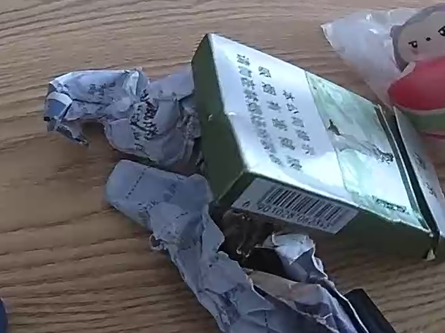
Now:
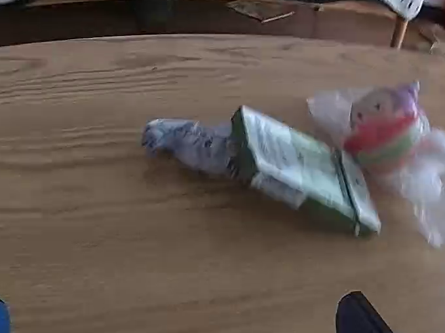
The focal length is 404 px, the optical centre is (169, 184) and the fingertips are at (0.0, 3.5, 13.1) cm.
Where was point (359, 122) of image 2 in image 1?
[414, 56]
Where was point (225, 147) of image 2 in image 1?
[180, 119]
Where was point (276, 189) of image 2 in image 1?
[294, 204]
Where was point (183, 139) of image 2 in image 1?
[112, 103]
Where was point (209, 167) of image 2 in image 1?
[156, 157]
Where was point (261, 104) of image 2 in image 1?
[250, 33]
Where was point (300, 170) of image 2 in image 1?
[335, 157]
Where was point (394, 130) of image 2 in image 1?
out of view
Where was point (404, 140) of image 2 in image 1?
out of view
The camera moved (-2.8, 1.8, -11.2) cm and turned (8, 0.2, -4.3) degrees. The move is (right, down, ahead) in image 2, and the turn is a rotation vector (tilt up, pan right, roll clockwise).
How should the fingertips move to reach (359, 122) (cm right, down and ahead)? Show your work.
In image 1: (414, 56)
Lens distortion: too large to triangulate
Depth: about 26.8 cm
Right of the camera: about 13.8 cm
Down from the camera: about -4.6 cm
From the fingertips = (right, down, depth) - fingertips = (13.8, -4.6, 26.8) - (0.0, 3.5, 13.1) = (13.8, -8.1, 13.7) cm
If I closed now, would that point be between the fingertips? no
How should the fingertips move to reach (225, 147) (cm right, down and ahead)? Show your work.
In image 1: (180, 119)
Lens distortion: small
Corrected for the turn = (180, 119) rotated by (-8, -0.2, 4.3) degrees = (181, 177)
Shift in x = 181 - 225 = -44 px
Pixels from centre = 181 - 169 = 12 px
Depth = (focal length * move right - pixels from centre * move ahead) / shift = (404 * (-2.8) - 12 * (-11.2)) / (-44) = (-1131.2 - (-134.4)) / (-44) = -996.8 / (-44) = 22.7 cm
Right of the camera = (x - centre x) * depth / focal length = (225 - 169) * 22.7 / 404 = 3.1 cm
Down from the camera = (y - centre y) * depth / focal length = (147 - 184) * 22.7 / 404 = -2.1 cm
From the fingertips = (right, down, depth) - fingertips = (3.1, -2.1, 22.7) - (0.0, 3.5, 13.1) = (3.1, -5.6, 9.6) cm
If I closed now, would that point be between the fingertips? no
